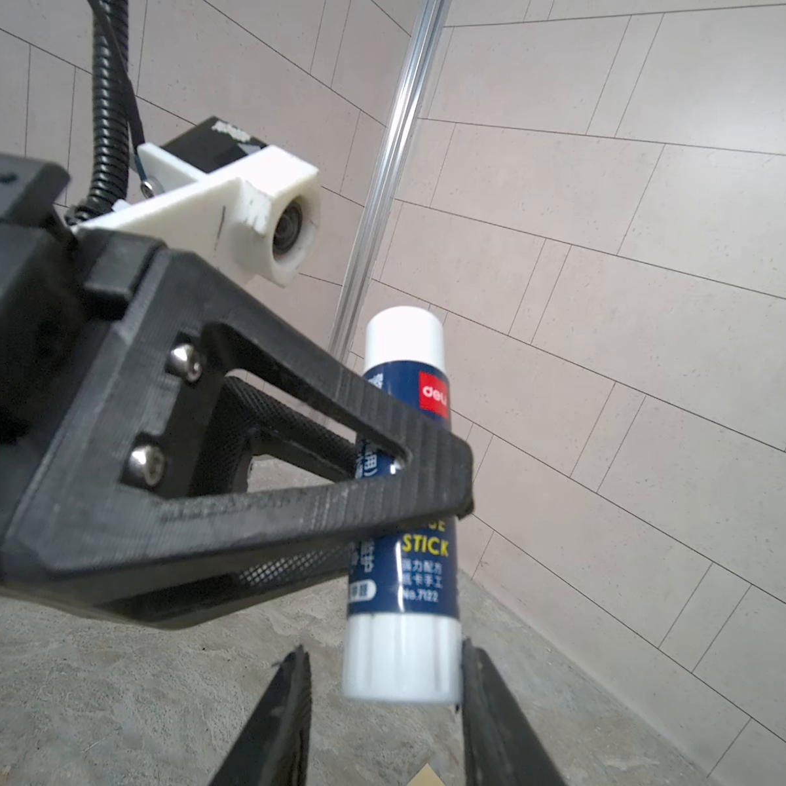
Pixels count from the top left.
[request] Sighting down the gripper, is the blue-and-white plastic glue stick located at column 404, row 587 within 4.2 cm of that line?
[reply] Yep.
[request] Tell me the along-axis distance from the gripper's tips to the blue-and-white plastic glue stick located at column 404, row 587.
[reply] 0.5 cm.
